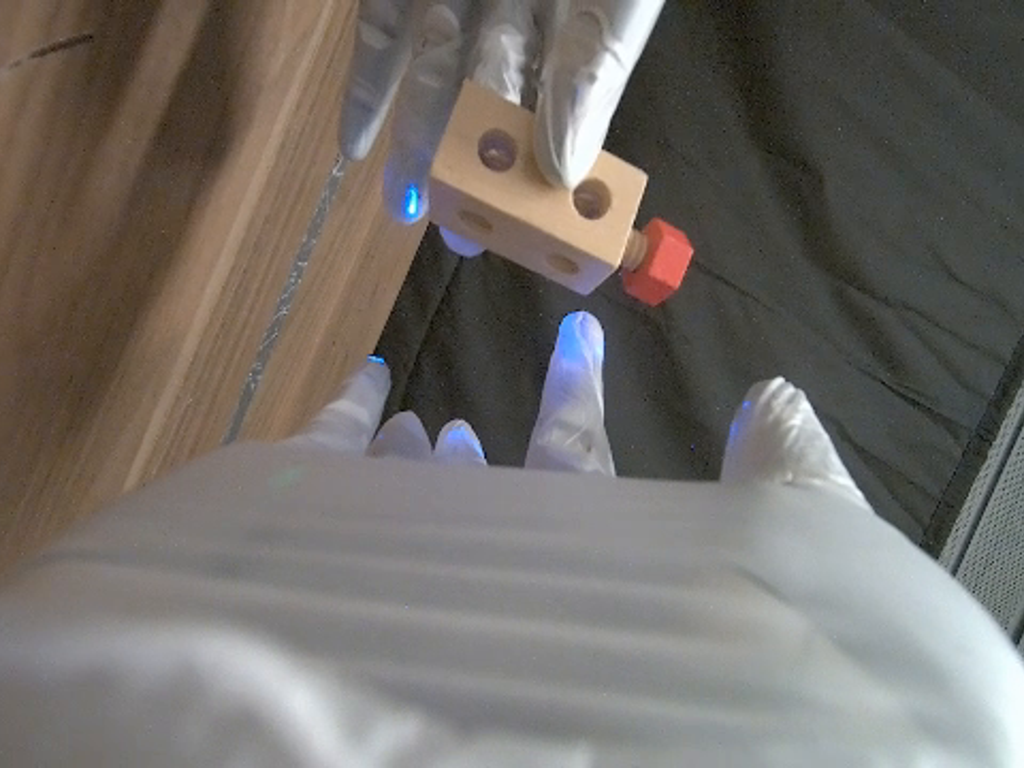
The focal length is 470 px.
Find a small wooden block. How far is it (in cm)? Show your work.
Pixel: (500, 205)
Edge pixels: (441, 146), (626, 238)
Size in the image = √((626 - 441)² + (238 - 146)²) = 207 px
True size ≈ 6.1 cm
Distance = focal length × true size / size in the image = 470 × 6.1 / 207 = 13.9 cm
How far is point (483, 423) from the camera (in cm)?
63.3
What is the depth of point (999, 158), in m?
0.656
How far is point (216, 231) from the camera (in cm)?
25.5
